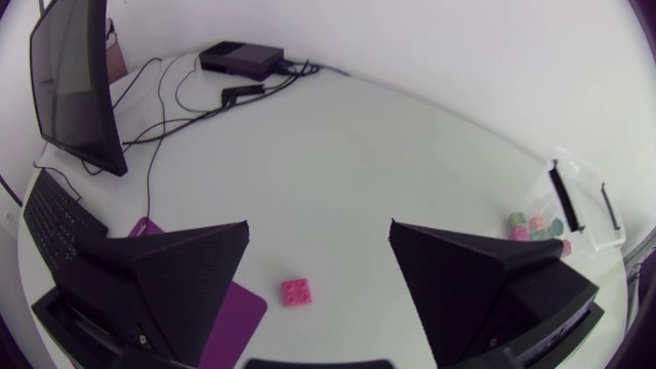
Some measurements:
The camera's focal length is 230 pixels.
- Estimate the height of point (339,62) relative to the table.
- Roughly 2.7 cm
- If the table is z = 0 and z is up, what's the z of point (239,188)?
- Roughly 0.0 cm
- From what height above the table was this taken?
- Roughly 30.1 cm
